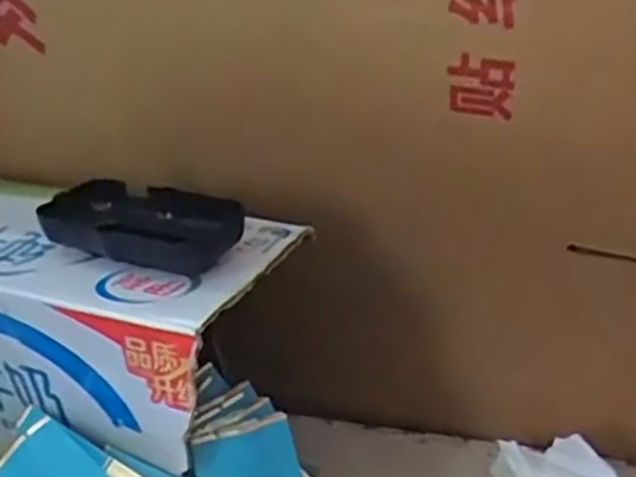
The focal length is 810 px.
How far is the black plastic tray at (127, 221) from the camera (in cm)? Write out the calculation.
Opposite edges: (42, 204), (238, 242)
Real size ≈ 10.6 cm
Size in pixels = √((238 − 42)² + (242 − 204)²) = 200 px
Depth = focal length × real size / size in pixels = 810 × 10.6 / 200 = 42.9 cm
